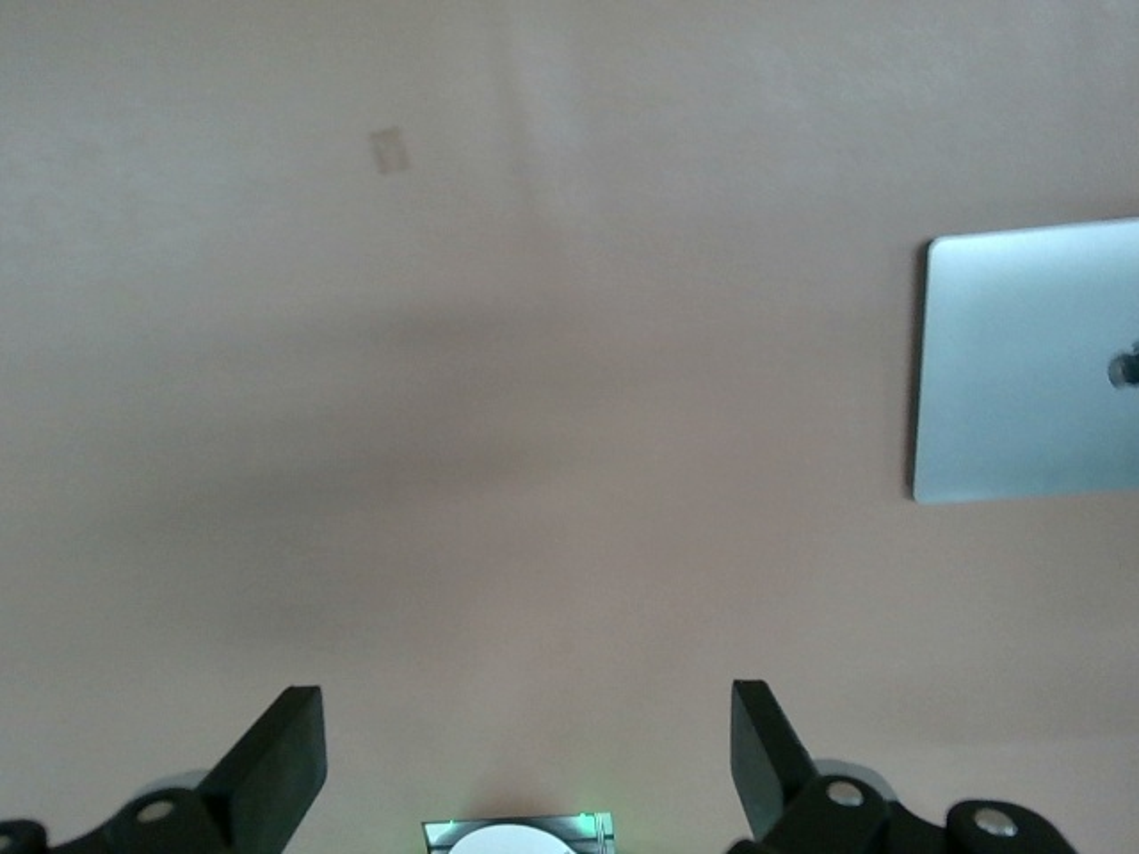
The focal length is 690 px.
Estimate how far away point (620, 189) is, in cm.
49.4
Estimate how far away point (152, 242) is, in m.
0.518
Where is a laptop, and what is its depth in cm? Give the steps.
Position in the image: (1029, 342)
Edges: (1025, 230), (1025, 495)
Size in the image = 495 - 230 = 265 px
Actual size ≈ 21.0 cm
Distance = focal length * actual size / size in the image = 690 * 21.0 / 265 = 54.7 cm
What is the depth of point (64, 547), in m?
0.609
